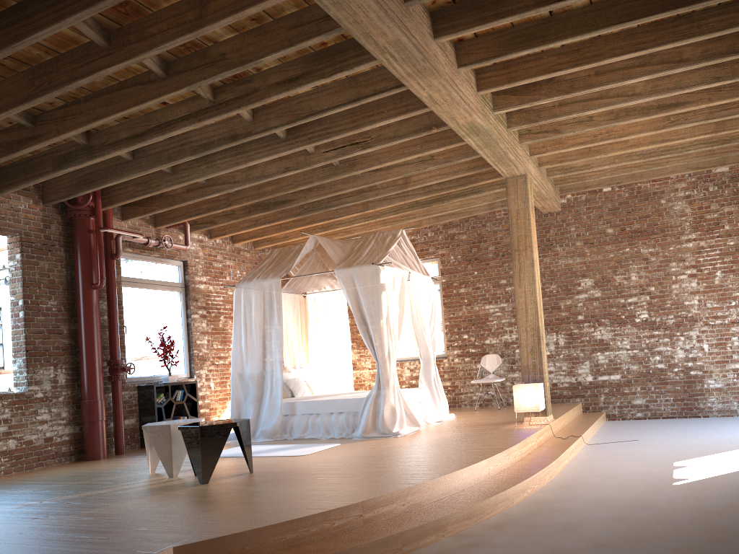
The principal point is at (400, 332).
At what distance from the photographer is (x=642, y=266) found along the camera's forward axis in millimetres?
9905

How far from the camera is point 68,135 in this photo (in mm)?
5827

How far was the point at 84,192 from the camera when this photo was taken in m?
7.34

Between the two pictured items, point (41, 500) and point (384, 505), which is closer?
point (384, 505)

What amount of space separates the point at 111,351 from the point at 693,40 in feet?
23.7

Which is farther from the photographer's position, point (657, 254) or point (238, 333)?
point (657, 254)

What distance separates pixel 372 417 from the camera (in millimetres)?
7705

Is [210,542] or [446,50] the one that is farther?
[446,50]

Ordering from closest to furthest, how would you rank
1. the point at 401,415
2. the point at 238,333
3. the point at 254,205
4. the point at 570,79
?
the point at 570,79 < the point at 401,415 < the point at 238,333 < the point at 254,205

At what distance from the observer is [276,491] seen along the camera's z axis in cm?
475

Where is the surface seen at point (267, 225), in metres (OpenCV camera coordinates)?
(-2.08, -1.65, 9.85)

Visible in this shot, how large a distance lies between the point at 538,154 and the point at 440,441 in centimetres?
393

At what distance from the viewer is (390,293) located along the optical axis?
26.4ft

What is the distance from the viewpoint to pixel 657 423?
9.27m

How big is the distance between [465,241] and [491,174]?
2.15 meters

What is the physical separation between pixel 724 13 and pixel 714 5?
106mm

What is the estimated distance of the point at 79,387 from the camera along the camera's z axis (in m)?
7.82

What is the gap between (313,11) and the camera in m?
4.74

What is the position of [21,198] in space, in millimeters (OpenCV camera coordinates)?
(-4379, -1535, 7326)

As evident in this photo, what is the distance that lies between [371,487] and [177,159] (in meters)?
4.25

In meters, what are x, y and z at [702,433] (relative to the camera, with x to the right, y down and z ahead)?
(3.77, 1.27, 7.96)

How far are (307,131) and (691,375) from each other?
6.70 meters

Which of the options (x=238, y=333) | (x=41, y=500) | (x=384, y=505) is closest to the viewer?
(x=384, y=505)
